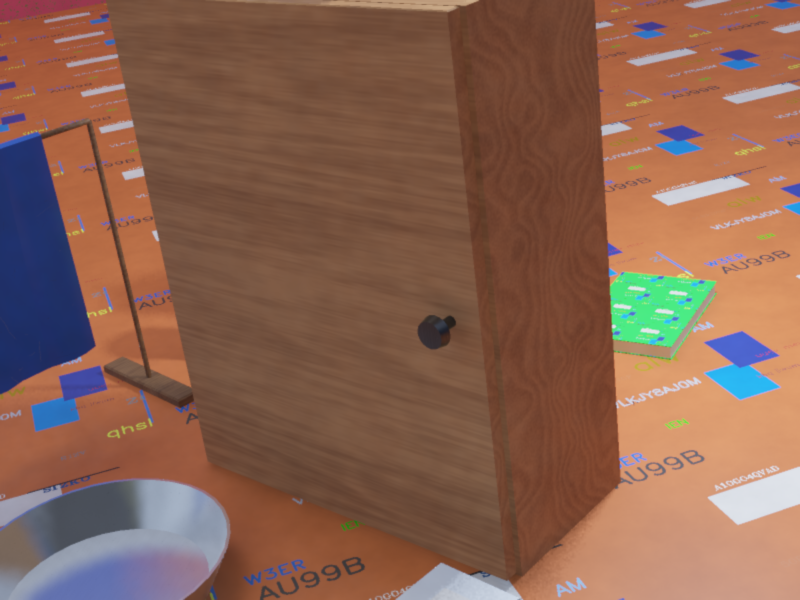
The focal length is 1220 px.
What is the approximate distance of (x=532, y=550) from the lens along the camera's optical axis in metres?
1.069

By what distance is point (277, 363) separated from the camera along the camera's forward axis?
1.145 meters

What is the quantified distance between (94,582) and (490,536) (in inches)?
14.63

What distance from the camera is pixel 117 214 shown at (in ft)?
6.760

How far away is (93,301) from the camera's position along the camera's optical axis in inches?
68.27

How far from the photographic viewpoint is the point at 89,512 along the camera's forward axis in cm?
119.5

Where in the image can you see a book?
(656,312)

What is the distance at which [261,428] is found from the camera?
3.957ft

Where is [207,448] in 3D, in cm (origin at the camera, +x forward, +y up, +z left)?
(128.6, -15.6, 20.2)

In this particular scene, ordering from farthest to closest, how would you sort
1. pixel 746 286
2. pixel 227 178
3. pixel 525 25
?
pixel 746 286 > pixel 227 178 > pixel 525 25

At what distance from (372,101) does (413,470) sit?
1.106 ft

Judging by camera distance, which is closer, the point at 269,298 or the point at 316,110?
the point at 316,110

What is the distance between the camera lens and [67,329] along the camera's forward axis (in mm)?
1359

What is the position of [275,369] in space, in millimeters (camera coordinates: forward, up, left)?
(1151, -65, 117)

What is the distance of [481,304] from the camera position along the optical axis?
94.9cm

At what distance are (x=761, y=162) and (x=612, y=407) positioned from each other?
0.916 meters

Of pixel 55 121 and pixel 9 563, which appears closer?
pixel 9 563

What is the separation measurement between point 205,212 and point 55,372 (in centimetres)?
52.0
